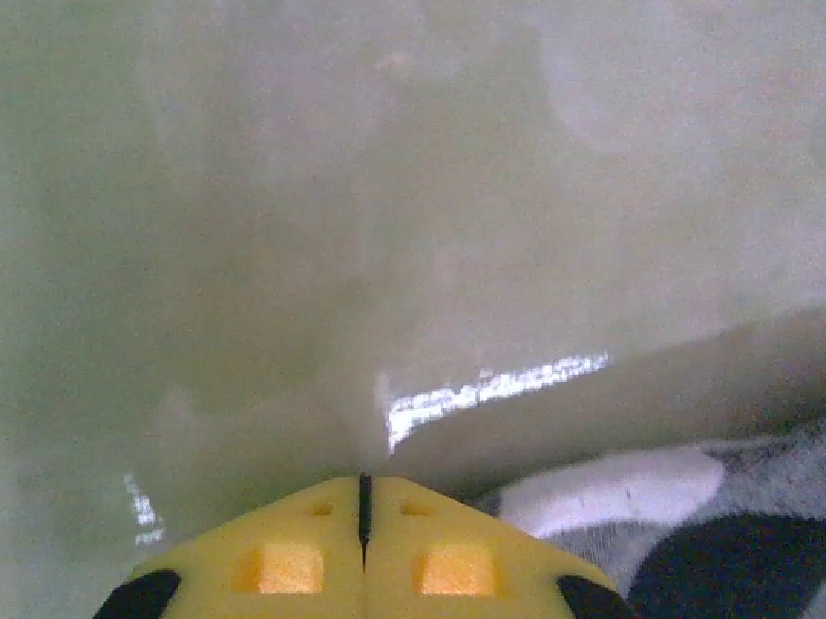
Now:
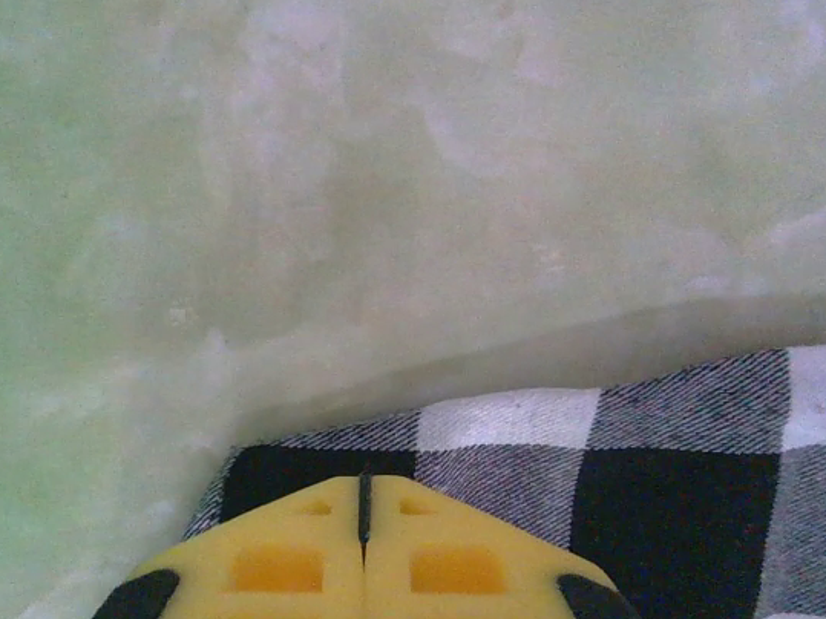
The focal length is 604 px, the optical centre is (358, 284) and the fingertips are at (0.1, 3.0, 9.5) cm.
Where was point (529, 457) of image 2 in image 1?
[610, 533]
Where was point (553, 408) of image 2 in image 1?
[666, 491]
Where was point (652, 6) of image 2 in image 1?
out of view
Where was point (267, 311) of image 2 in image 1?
[265, 357]
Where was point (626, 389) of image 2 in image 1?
[751, 462]
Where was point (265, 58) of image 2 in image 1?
out of view
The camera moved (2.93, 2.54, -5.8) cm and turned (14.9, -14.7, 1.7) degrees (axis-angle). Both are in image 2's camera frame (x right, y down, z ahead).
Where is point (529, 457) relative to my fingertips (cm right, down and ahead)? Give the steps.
Match in image 1: (610, 533)
Lens distortion: small
Corrected for the turn = (610, 533) rotated by (-14.9, 14.7, -1.7) degrees = (905, 803)
Disparity in x = 905 - 529 = 376 px
Pixels from centre = 905 - 358 = 547 px
Depth = (focal length * move right - pixels from centre * move ahead) / disparity = (604 * 2.93 - 547 * (-5.8)) / 376 = (1769.72 - (-3172.6)) / 376 = 4942.32 / 376 = 13.1 cm
Right of the camera = (x - centre x) * depth / focal length = (529 - 358) * 13.1 / 604 = 3.7 cm
Down from the camera = (y - centre y) * depth / focal length = (457 - 284) * 13.1 / 604 = 3.8 cm
Offset = (right, down, depth) - fingertips = (3.7, 3.8, 13.1) - (0.1, 3.0, 9.5) = (3.6, 0.8, 3.6) cm
Between the fingers? no
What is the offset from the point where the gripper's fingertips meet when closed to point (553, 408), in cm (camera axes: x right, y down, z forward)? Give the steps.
Match in image 1: (666, 491)
Lens distortion: small
Corrected for the turn = (666, 491) rotated by (-14.9, 14.7, -1.7) degrees = (985, 746)
Disparity in x = 985 - 553 = 432 px
Pixels from centre = 985 - 358 = 627 px
Depth = (focal length * move right - pixels from centre * move ahead) / disparity = (604 * 2.93 - 627 * (-5.8)) / 432 = (1769.72 - (-3636.6)) / 432 = 5406.32 / 432 = 12.5 cm
Right of the camera = (x - centre x) * depth / focal length = (553 - 358) * 12.5 / 604 = 4.0 cm
Down from the camera = (y - centre y) * depth / focal length = (408 - 284) * 12.5 / 604 = 2.6 cm
Offset = (right, down, depth) - fingertips = (4.0, 2.6, 12.5) - (0.1, 3.0, 9.5) = (3.9, -0.4, 3.0) cm
Between the fingers? no
